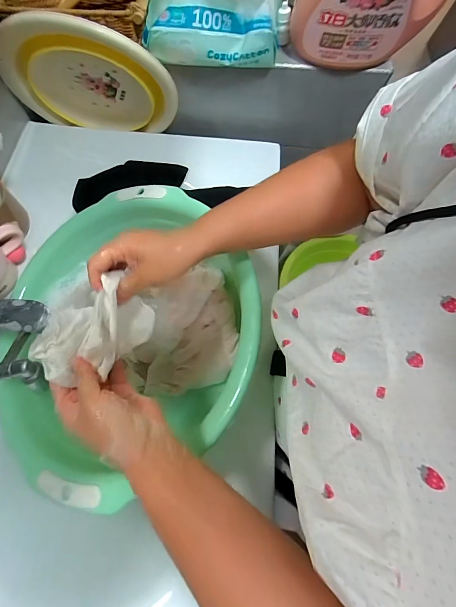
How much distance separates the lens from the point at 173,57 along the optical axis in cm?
44.5

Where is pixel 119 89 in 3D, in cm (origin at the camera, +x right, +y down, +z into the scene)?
(-18.5, -36.8, 49.8)

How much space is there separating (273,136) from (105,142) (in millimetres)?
327

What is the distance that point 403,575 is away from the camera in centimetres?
19.7

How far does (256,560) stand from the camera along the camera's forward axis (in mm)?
268

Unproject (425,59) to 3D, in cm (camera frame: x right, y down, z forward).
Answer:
(88.4, -111.9, 147.9)

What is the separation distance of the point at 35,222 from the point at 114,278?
1.121ft

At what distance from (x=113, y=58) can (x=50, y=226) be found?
295 millimetres

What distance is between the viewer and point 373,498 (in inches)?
8.73

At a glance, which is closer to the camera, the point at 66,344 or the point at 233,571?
the point at 233,571

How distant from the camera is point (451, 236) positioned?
0.656 feet

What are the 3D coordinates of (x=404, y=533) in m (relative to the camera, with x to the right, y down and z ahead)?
(0.080, 0.104, 0.203)

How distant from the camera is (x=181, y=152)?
567mm

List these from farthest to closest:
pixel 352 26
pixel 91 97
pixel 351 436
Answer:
pixel 91 97 > pixel 352 26 > pixel 351 436

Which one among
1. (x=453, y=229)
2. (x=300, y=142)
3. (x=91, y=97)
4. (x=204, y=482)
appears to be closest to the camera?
(x=453, y=229)

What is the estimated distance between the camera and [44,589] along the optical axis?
44.5 cm

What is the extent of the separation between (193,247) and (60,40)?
14.31 inches

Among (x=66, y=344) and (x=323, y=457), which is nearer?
(x=323, y=457)

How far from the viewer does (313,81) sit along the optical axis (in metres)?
0.536

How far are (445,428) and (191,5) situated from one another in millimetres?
536

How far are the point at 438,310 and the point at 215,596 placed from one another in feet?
0.768

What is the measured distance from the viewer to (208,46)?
0.424 meters

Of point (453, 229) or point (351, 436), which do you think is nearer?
point (453, 229)
